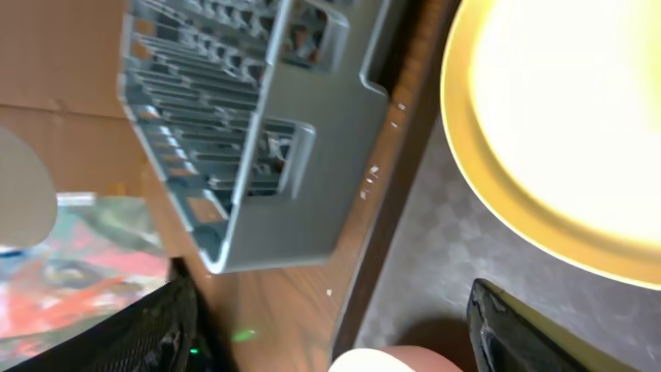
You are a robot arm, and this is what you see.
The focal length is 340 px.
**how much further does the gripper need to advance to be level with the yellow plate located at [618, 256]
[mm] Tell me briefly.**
Still 44 mm.

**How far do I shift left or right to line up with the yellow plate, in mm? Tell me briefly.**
Approximately 122 mm to the right.

